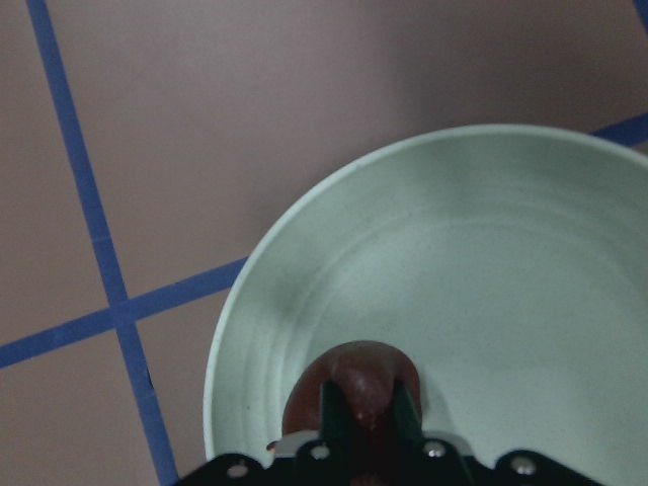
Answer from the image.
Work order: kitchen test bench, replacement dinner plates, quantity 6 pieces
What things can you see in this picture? A plate, a rounded brown item, a gripper and a taped surface
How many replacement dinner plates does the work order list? The work order lists 6 pieces.
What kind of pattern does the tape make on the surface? Crossing blue lines, like a grid
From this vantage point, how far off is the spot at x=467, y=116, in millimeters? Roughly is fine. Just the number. 203
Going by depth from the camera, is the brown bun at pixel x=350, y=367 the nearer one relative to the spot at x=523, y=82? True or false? true
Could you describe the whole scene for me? A pale, round plate sits on a brownish surface marked with crossing blue lines. A smooth, dark reddish-brown item rests on the plate near its edge, with a dark gripper reaching over it from the bottom of the view.
